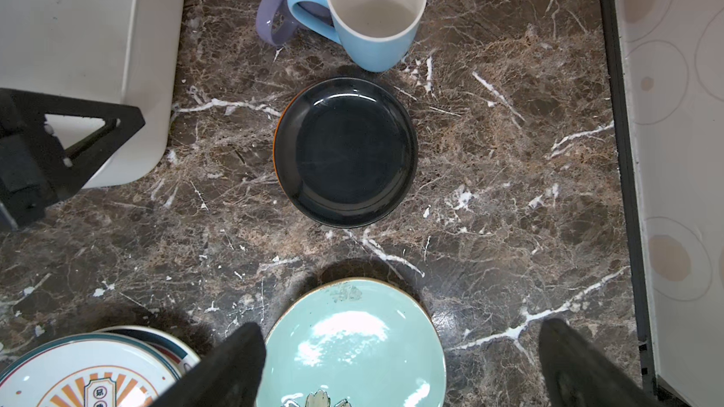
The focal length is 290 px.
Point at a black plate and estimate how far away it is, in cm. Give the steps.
Location: (344, 136)
Endpoints: (345, 77), (345, 227)
Span in the image = 227 - 77 = 150 px
True span ~ 15.1 cm
Depth = focal length * true span / span in the image = 290 * 15.1 / 150 = 29.2 cm
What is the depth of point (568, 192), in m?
0.358
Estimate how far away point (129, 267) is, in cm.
30.4
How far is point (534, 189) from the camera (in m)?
0.354
